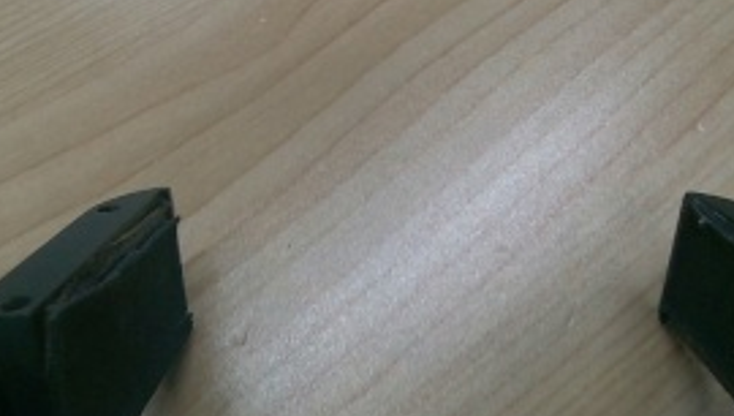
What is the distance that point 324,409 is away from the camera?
0.096 meters

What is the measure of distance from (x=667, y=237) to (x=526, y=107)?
38 mm

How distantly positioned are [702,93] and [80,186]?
0.128 m

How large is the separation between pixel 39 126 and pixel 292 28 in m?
0.055

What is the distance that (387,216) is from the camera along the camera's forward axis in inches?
4.38

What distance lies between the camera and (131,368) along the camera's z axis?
77 mm

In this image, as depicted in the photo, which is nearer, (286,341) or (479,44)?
(286,341)

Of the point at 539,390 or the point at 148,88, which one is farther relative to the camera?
the point at 148,88

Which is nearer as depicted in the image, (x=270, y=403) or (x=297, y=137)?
(x=270, y=403)

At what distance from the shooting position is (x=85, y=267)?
7.1 cm

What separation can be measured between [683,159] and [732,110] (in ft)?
0.059

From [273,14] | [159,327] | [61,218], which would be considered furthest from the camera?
[273,14]

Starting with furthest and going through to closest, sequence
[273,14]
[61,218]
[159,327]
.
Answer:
[273,14]
[61,218]
[159,327]

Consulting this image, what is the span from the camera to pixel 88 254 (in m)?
0.072

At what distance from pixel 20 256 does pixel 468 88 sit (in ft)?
0.302

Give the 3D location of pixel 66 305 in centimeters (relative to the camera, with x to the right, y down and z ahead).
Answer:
(-3.2, 1.1, 6.4)

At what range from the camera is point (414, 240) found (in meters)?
0.109

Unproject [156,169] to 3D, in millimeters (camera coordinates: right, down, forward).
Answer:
(-41, -7, 116)

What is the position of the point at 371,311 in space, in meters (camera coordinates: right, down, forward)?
(0.001, 0.018, 0.103)

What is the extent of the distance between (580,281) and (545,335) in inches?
0.50

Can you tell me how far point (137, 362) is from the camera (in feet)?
0.257

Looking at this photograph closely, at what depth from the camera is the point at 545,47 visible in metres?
0.130

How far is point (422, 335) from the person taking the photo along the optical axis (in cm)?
10.1
